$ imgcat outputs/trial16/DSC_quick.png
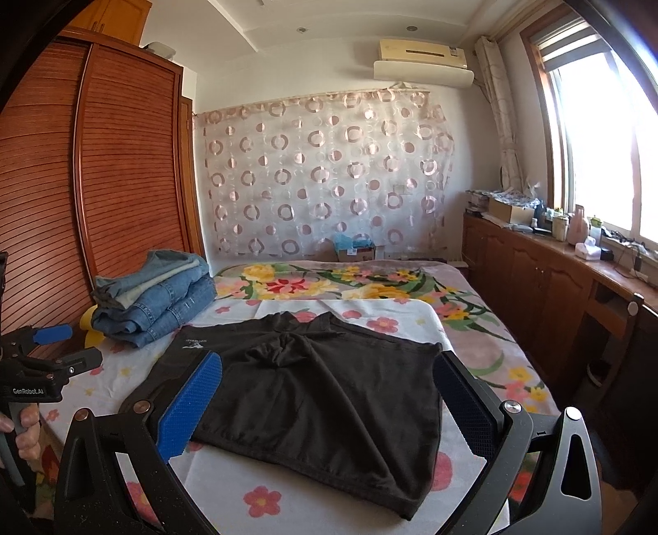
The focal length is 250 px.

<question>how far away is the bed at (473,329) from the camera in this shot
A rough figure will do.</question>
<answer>The depth is 3 ft.</answer>
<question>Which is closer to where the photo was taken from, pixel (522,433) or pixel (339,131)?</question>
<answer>Pixel (522,433) is closest.</answer>
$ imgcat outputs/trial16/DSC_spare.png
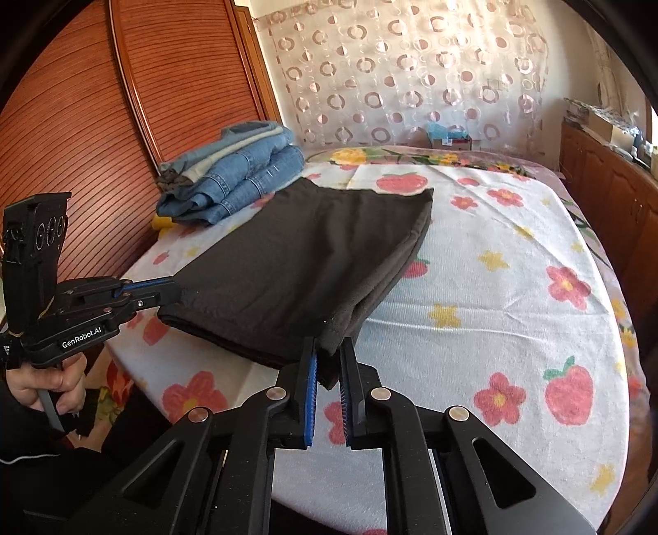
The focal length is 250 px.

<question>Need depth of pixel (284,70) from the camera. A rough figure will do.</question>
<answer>It's roughly 6 ft from the lens.</answer>
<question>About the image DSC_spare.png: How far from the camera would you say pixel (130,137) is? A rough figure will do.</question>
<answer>2 ft, roughly.</answer>
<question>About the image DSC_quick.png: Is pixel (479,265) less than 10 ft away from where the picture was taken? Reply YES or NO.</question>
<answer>YES</answer>
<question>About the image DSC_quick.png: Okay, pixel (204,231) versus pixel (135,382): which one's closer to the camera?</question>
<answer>Looks like pixel (135,382).</answer>
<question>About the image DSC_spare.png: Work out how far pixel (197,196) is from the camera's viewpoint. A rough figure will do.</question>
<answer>It's roughly 1 ft from the lens.</answer>
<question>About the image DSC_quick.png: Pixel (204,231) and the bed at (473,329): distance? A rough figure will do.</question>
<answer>About 8 ft apart.</answer>
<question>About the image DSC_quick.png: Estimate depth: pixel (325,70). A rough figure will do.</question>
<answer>6 ft or so.</answer>
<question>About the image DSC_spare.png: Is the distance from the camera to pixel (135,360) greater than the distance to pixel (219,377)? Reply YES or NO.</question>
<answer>YES</answer>
